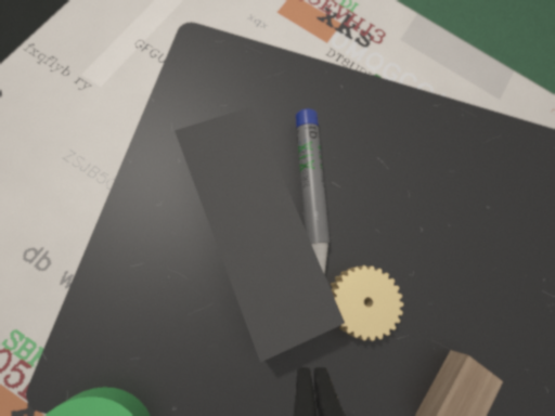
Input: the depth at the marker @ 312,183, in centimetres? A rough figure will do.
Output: 23 centimetres from the camera.
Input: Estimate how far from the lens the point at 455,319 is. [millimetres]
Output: Roughly 233 millimetres from the viewpoint.
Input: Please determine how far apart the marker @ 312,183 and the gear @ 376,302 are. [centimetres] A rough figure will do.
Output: The distance is about 9 centimetres.
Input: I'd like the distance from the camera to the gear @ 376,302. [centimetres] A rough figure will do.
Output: Somewhere near 21 centimetres.
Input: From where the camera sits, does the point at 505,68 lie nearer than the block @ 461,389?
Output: no
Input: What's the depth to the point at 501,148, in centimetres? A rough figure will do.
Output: 27 centimetres, roughly.
